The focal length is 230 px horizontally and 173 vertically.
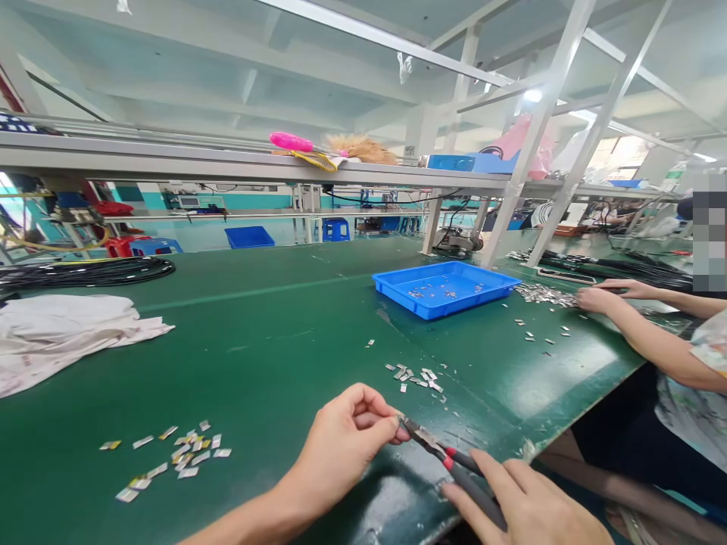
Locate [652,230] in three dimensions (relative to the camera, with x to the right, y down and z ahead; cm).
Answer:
(226.2, -43.4, 180.5)

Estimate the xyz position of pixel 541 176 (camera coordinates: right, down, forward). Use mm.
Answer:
(590, -422, 770)

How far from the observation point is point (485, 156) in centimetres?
75.4

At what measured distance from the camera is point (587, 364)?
41.9 cm

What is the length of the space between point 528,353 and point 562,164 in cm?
97.4

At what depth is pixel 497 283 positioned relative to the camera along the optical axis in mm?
737

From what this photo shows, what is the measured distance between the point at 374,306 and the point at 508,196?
0.613 m

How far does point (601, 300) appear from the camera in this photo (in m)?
0.544

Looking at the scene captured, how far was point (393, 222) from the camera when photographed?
16.467 feet

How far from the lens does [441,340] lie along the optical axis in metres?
0.478

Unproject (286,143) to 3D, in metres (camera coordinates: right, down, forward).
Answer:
(-0.093, -0.207, 0.283)

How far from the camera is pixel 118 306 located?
0.494 meters

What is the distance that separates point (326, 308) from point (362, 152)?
48.2 cm

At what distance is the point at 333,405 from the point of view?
229 millimetres

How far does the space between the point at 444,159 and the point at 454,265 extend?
0.457 meters

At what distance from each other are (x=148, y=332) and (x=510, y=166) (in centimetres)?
108.2

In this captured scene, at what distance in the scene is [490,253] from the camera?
833 millimetres
